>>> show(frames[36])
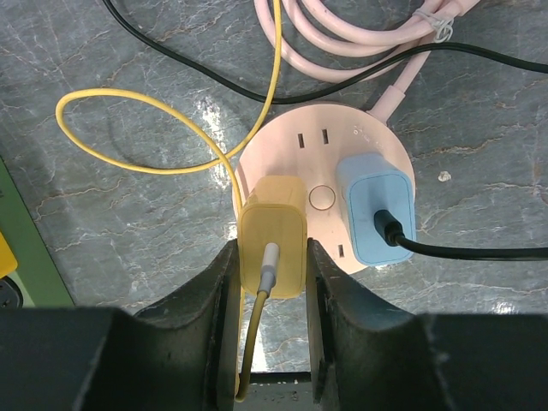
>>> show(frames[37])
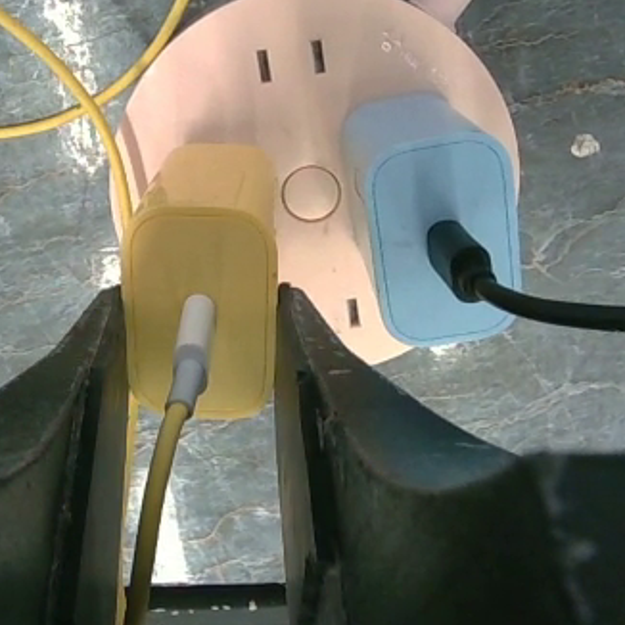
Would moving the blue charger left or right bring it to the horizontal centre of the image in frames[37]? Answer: left
